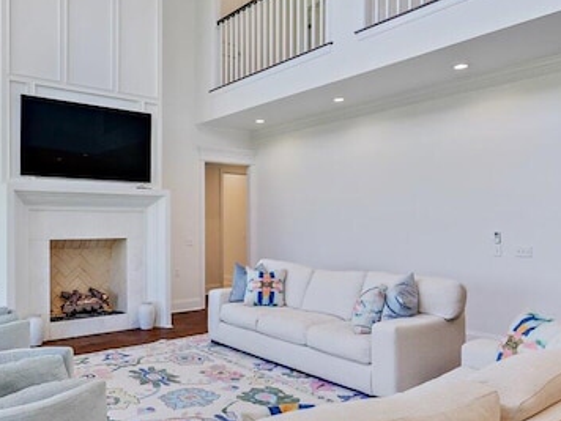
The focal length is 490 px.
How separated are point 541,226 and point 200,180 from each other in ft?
14.6

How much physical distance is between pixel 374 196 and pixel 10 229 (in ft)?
13.7

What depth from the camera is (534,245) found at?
4793 millimetres

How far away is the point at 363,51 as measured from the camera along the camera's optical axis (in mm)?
4783

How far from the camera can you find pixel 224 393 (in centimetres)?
361

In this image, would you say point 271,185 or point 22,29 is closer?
point 22,29

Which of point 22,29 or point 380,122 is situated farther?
point 380,122

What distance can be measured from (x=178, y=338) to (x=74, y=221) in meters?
1.79

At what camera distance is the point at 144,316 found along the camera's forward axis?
5.76m

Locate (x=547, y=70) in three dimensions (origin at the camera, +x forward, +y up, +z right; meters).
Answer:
(4.76, 1.28, 2.43)

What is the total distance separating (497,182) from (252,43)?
3.46m

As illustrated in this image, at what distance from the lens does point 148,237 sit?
606cm

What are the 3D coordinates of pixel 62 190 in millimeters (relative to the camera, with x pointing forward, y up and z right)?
(5196, 221, -2400)

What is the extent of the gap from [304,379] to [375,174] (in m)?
3.00

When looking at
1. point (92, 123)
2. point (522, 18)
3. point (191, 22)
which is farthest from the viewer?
point (191, 22)

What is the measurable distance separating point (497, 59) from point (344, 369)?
308 centimetres

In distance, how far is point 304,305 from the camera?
186 inches

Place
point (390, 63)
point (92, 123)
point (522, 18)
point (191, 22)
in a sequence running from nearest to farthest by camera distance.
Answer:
point (522, 18) → point (390, 63) → point (92, 123) → point (191, 22)

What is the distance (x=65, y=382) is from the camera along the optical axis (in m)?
2.09

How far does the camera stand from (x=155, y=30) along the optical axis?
6127mm

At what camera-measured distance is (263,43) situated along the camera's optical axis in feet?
20.8

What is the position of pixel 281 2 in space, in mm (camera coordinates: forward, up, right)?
(6144, 2555, -11)

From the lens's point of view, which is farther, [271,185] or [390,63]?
[271,185]
